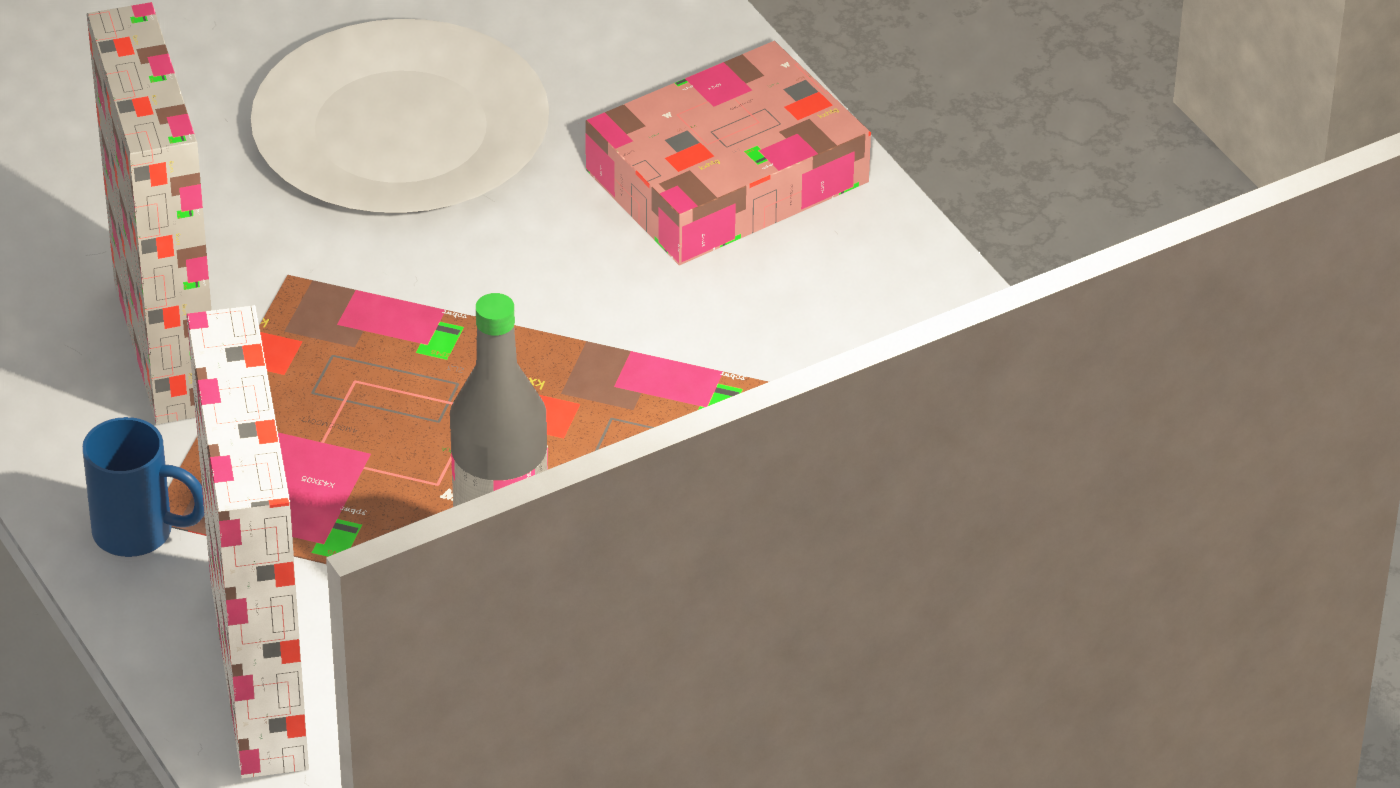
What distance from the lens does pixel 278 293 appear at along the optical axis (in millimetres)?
4139

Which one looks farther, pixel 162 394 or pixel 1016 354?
pixel 162 394

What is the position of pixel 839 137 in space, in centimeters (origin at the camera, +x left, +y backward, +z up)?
(-12.2, -420.4, 22.4)

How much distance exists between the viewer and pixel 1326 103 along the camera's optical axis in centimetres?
524.9

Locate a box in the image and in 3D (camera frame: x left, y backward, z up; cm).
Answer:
[150,200], at (44.0, -385.1, 15.5)

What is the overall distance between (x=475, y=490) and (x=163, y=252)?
341 mm

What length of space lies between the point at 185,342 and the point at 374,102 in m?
0.436

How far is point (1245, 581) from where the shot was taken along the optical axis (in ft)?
12.031

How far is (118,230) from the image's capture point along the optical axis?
402.2 cm

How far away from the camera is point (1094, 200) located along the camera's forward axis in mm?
5436

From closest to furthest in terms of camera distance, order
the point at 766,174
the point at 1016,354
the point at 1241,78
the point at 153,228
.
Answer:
the point at 1016,354 < the point at 153,228 < the point at 766,174 < the point at 1241,78

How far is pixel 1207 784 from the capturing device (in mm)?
3819

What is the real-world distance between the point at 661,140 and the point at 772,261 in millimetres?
146

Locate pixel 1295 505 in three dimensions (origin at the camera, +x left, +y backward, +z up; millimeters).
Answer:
(-451, -3638, -84)

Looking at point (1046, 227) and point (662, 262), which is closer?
point (662, 262)

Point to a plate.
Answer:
(400, 115)

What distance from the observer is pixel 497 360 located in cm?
370.5

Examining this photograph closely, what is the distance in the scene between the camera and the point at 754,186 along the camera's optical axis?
416.4 centimetres

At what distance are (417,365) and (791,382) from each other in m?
0.873
